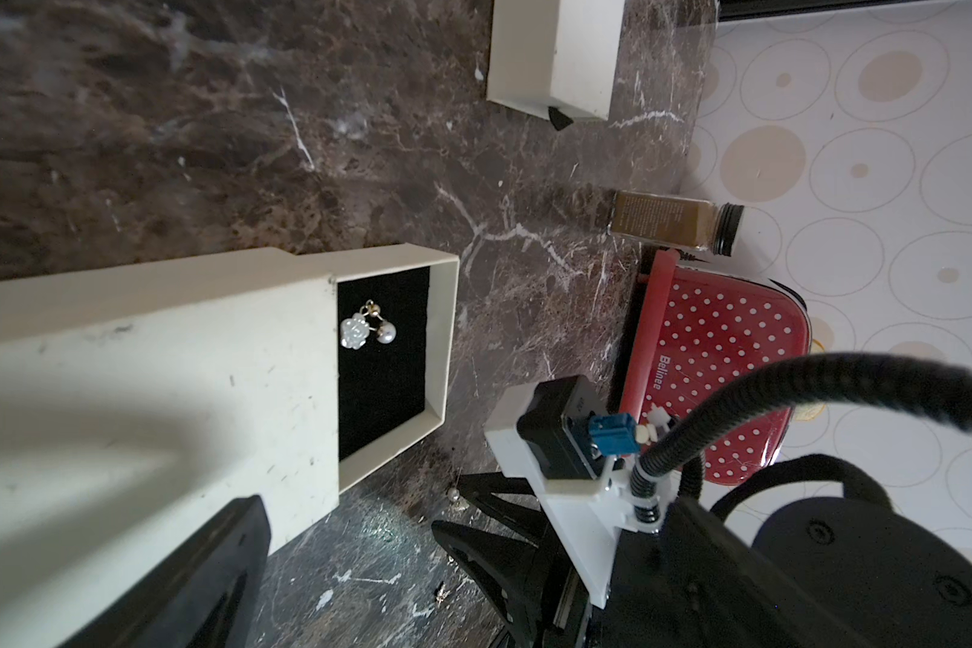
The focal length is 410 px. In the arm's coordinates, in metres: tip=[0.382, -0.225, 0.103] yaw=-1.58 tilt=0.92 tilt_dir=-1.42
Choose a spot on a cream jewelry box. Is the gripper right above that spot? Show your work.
Cream jewelry box: at (136, 399)
Going straight down, the gripper lands at: (325, 425)
Error right in the picture ≈ -0.042 m
Error up in the picture ≈ 0.033 m
Picture right, in the arm's axes = (cos(yaw), sin(yaw)) = (cos(-1.58), sin(-1.58)) = (-0.009, -1.000)
Picture up, in the arm's axes = (-sin(yaw), cos(yaw)) = (1.000, -0.009)
Move = error right × picture right + error up × picture up = -0.042 × (-0.009, -1.000) + 0.033 × (1.000, -0.009) = (0.033, 0.042) m
New position = tip + move = (0.382, -0.225) + (0.033, 0.042) = (0.415, -0.183) m
Distance to move = √(0.033² + 0.042²) = 0.053 m
Lined up (within 0.02 m)? 0.053 ≥ 0.02, so no
